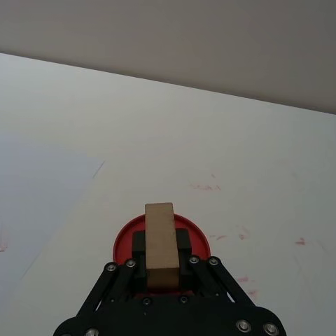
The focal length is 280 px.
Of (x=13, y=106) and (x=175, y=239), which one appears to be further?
(x=13, y=106)

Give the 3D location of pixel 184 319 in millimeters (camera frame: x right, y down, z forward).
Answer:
(6, 56, 102)

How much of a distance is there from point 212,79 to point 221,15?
3.19 inches

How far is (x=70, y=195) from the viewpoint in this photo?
23.6 centimetres

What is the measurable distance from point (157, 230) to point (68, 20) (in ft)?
1.19

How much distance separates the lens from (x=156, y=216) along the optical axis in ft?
0.54

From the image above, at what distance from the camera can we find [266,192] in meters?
0.25

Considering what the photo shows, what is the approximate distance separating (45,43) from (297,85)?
374 millimetres

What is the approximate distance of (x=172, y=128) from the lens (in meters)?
0.30

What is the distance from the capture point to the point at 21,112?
310mm

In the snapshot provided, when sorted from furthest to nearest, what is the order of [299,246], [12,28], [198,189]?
[12,28] > [198,189] > [299,246]

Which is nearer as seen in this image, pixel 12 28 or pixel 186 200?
pixel 186 200

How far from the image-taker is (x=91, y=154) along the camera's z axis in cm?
27.0

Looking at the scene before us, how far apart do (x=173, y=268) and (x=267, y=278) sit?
9.4 centimetres

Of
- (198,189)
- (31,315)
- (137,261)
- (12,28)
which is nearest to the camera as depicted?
(137,261)

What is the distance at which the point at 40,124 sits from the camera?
0.973 ft

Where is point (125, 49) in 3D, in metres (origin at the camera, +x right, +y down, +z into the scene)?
(-0.061, -0.171, 0.393)

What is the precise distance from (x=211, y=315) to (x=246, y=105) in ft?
0.91

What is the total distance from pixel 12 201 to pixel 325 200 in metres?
0.28

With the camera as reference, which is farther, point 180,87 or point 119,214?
point 180,87

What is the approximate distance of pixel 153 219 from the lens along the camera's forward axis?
16.2 cm

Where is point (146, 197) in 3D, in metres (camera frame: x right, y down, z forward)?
(-0.020, 0.026, 0.240)

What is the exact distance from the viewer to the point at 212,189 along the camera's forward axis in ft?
0.82
